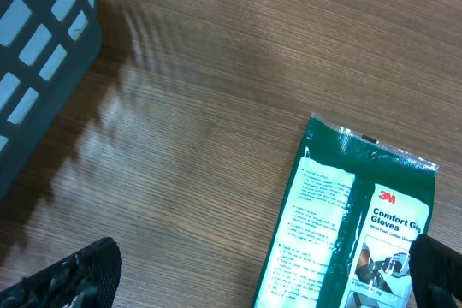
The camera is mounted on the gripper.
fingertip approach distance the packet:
126 mm
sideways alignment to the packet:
79 mm right
